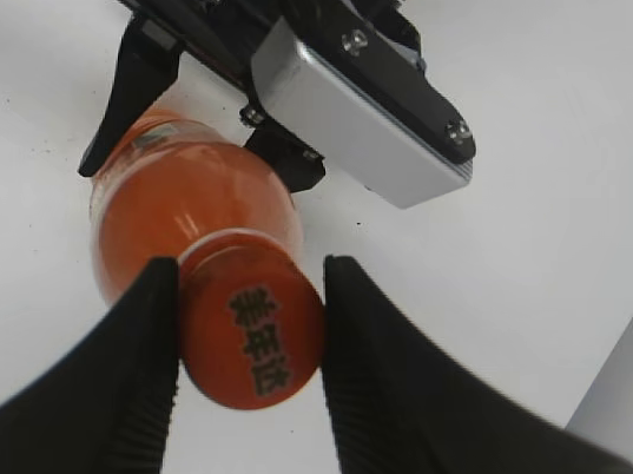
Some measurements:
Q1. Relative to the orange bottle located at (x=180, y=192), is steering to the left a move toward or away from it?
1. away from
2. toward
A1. 2

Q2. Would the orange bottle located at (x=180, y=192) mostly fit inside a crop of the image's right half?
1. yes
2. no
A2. 2

